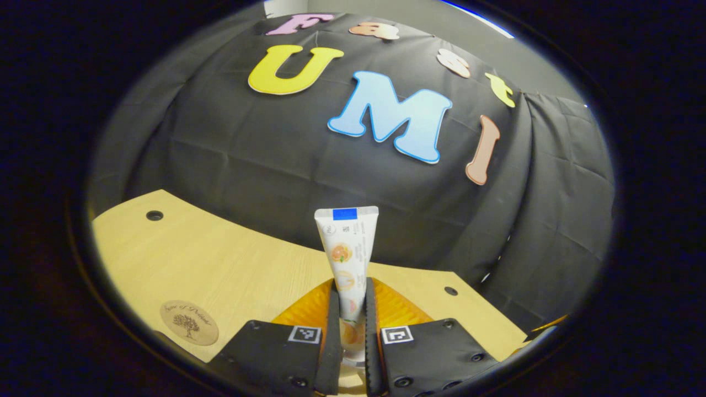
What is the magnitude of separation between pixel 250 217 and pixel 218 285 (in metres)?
0.376

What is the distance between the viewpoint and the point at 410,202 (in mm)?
636

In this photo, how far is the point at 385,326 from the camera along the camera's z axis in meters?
0.070

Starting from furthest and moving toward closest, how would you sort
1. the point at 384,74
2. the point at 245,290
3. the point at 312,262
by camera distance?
the point at 384,74 → the point at 312,262 → the point at 245,290

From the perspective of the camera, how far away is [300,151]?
540 millimetres

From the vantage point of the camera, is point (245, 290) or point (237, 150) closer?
point (245, 290)

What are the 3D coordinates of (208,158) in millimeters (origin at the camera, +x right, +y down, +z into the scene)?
(-541, -189, 469)

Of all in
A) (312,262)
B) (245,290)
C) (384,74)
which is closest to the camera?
(245,290)

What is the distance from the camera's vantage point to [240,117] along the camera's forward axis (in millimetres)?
468

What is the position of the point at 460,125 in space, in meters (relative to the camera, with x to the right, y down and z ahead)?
(0.436, -0.362, 0.559)

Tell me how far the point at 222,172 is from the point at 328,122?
0.428 m

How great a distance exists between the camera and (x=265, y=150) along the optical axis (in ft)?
1.687

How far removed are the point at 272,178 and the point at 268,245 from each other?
25.3 centimetres

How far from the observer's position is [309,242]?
1.964 ft

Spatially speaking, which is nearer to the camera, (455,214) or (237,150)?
(237,150)

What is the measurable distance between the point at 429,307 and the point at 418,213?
40.2cm

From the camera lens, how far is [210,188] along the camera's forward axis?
0.492 meters

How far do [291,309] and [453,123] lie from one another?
78.3 cm

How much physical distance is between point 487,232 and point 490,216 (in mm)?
95

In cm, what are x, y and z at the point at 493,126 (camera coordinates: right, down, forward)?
(60.9, -38.2, 51.8)

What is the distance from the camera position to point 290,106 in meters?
0.501

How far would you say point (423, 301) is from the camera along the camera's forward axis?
36.0 centimetres
